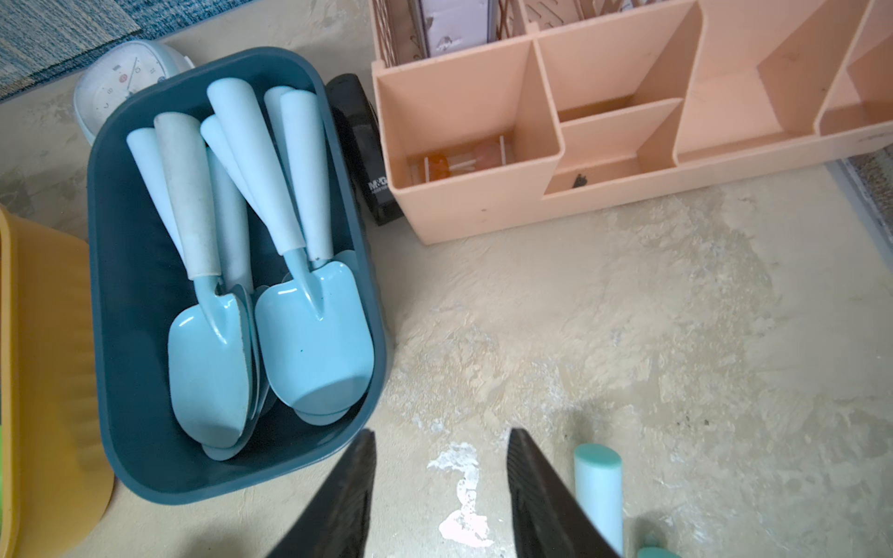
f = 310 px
What three-part shift, in the hand's frame, reaches the peach desk organiser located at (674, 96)? I'd say 12.9 centimetres right, 9.4 centimetres up and 13.8 centimetres forward.
Is the dark blue bin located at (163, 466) left or right of the gripper, and by how much? Maybe 16.1 centimetres left.
Would moving the gripper 7 centimetres in its pointing direction leave it still before the dark blue bin? No.
How long is a straight line from the fingertips to the blue shovel located at (314, 335)? Something like 14.4 centimetres.
